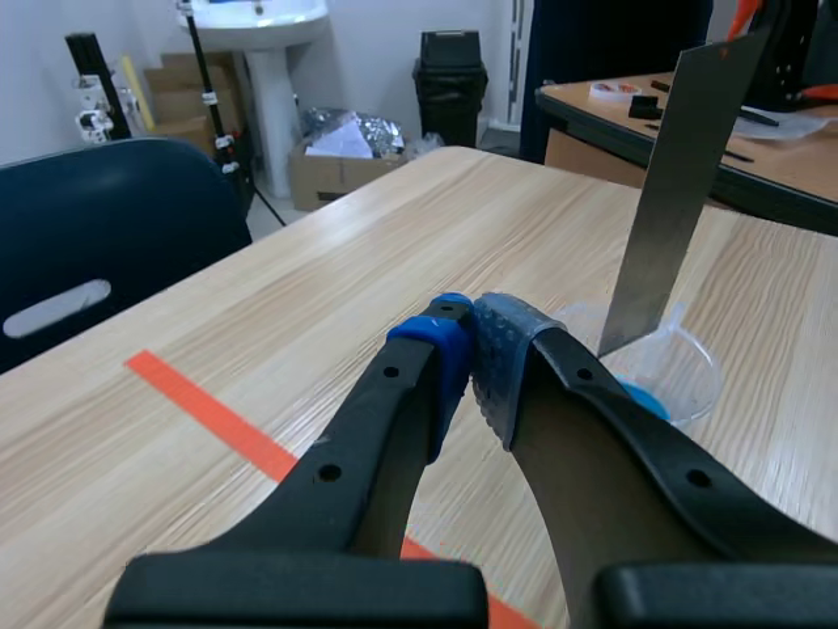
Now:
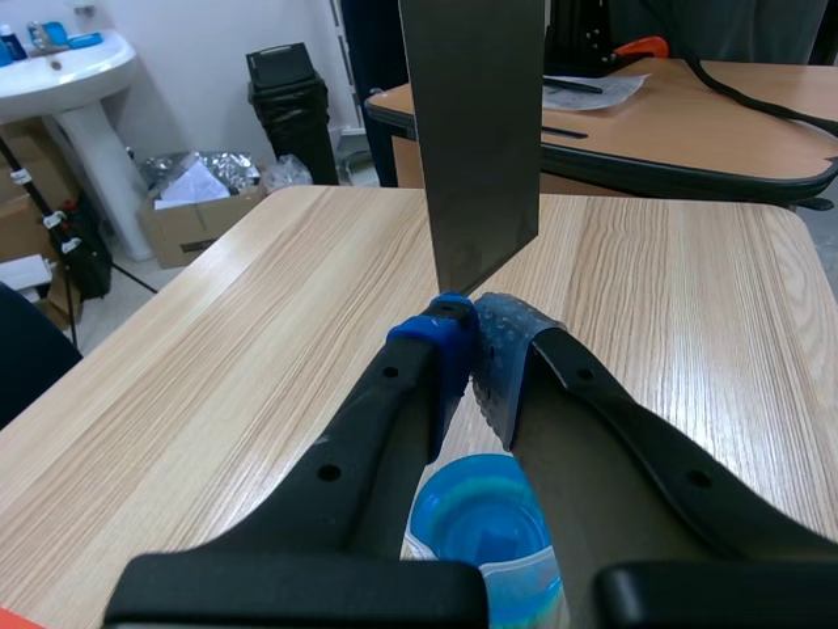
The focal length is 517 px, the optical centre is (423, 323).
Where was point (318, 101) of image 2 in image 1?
[477, 89]
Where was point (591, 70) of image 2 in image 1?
[771, 104]
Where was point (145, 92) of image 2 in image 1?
[324, 49]
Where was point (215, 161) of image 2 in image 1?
[368, 124]
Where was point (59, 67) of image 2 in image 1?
[261, 12]
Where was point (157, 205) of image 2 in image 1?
[308, 151]
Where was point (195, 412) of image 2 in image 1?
[354, 296]
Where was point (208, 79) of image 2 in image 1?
[382, 48]
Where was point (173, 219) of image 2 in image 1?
[317, 167]
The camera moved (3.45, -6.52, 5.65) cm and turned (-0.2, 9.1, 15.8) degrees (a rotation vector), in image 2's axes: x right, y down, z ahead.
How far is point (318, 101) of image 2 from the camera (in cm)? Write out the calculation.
Match in image 1: (477, 89)
Lens distortion: small
Without the rotation = (477, 89) rotated by (0.2, -9.1, -15.8) degrees = (329, 91)
Shift in x = 329 - 318 = 11 px
Pixels from centre = 329 - 423 = -94 px
Depth = (focal length × move right - pixels from centre × move ahead) / shift = (517 × 3.45 - (-94) × 5.65) / 11 = (1783.65 - (-531.1)) / 11 = 2314.75 / 11 = 210.4 cm
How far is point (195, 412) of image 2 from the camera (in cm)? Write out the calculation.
Match in image 1: (354, 296)
Lens distortion: small
Without the rotation = (354, 296) rotated by (0.2, -9.1, -15.8) degrees = (264, 325)
Shift in y = 325 - 412 = -87 px
Pixels from centre = 325 - 323 = 2 px
Depth = (focal length × move down - pixels from centre × move ahead) / shift = (517 × (-6.52) - 2 × 5.65) / (-87) = (-3370.84 - 11.3) / (-87) = -3382.14 / (-87) = 38.9 cm
